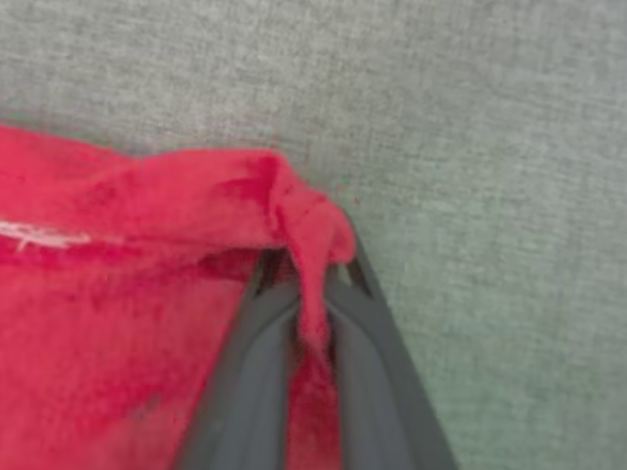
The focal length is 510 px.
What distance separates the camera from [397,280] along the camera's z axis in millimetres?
106

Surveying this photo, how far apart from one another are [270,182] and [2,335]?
5.9 cm

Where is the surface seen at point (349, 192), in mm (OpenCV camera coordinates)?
(7, -9, 104)

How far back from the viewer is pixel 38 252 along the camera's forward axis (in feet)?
0.307

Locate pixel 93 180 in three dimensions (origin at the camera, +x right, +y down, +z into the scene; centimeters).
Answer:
(-3.9, -1.0, 8.8)

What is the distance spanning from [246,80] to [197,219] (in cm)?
3.2

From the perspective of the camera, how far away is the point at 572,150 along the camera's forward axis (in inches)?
4.30

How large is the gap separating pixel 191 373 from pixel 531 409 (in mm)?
72

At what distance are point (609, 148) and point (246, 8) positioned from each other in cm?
8.4

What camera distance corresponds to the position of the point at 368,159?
0.105 metres

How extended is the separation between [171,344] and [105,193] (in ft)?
0.103

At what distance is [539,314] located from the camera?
110 millimetres

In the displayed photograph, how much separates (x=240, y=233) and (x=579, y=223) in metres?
0.073

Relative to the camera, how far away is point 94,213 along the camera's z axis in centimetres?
8.9

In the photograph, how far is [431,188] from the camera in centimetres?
10.6

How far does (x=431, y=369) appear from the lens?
108 millimetres

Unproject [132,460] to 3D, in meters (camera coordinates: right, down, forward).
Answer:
(-0.035, 0.043, 0.099)

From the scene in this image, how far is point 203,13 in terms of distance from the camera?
10.0cm
